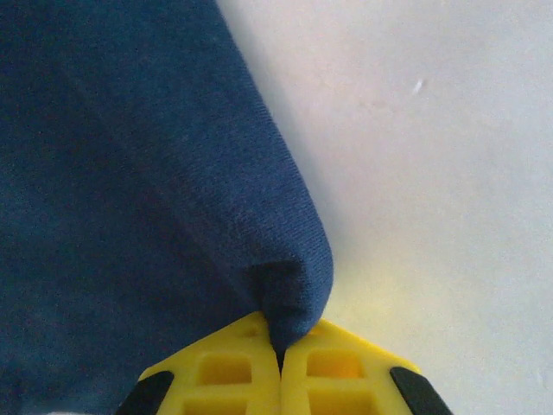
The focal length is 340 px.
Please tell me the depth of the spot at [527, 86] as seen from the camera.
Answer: 2.5in
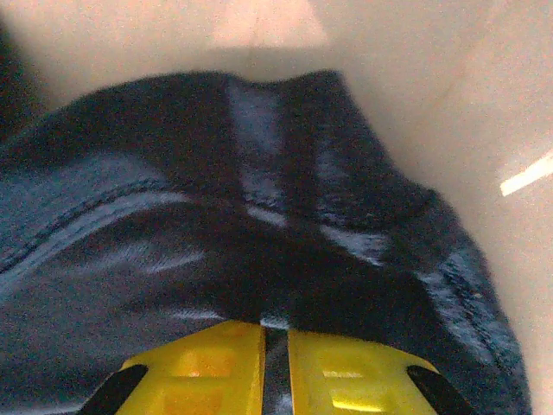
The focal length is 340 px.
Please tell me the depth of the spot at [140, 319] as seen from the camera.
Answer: 3.1in
